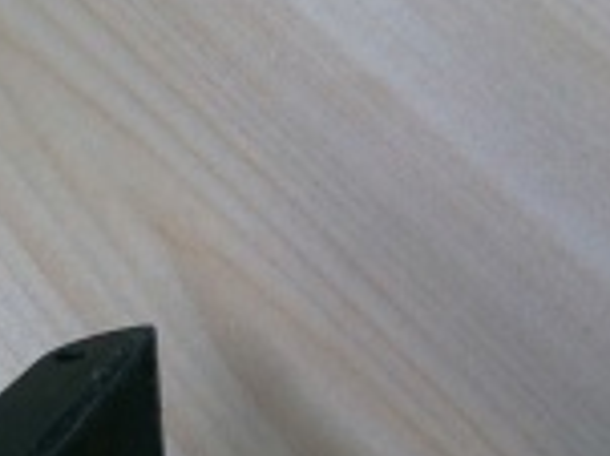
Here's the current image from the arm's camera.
- At what distance from the camera does the spot at pixel (191,159) appear, in centimeters?
- 15 centimetres
- Estimate how far from the lens the spot at pixel (82,252) is. Answer in centimeters.
- 15 centimetres
- Next, the distance between the spot at pixel (349,385) and the spot at pixel (119,365). Answer in centimeters.
- 6 centimetres
- Tell me the distance from the viewpoint to the spot at pixel (502,316). Answer in centimeters.
- 14 centimetres
- closest to cam between the spot at pixel (119,365) and the spot at pixel (410,345)?
- the spot at pixel (119,365)
- Has the spot at pixel (349,385) got more than 9 centimetres of space between it and the camera?
- yes
